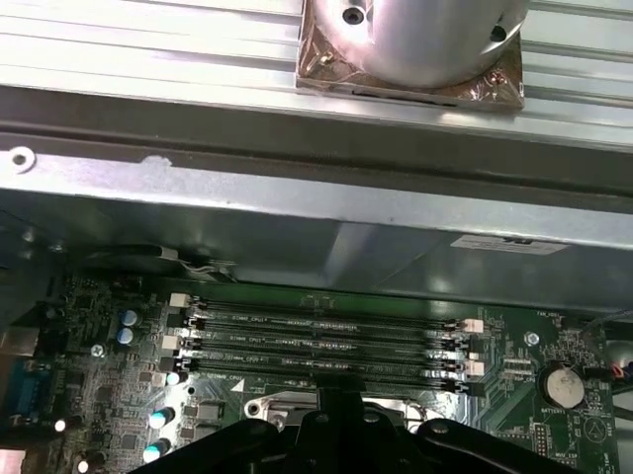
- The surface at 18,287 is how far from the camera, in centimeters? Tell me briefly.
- The surface at 18,287 is at a depth of 14.8 centimeters.
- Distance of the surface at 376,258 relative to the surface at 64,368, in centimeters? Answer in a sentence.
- The actual distance between the surface at 64,368 and the surface at 376,258 is close to 17.2 centimeters.
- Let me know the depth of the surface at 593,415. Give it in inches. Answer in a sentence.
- The surface at 593,415 has a depth from the camera of 8.2 inches.
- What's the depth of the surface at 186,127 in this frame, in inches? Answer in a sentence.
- The distance between the lens and the surface at 186,127 is 2.7 inches.
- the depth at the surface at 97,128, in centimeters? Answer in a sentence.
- Relative to the camera, the surface at 97,128 sits at a depth of 6.9 centimeters.
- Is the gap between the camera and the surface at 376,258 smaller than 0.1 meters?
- No
